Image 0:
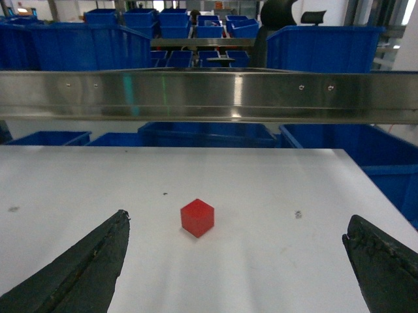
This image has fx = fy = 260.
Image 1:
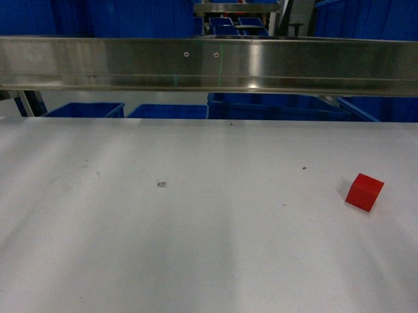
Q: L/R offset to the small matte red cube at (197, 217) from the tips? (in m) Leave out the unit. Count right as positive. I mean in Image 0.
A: -0.036
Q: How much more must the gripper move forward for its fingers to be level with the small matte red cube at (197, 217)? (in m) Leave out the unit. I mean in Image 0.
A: 0.195
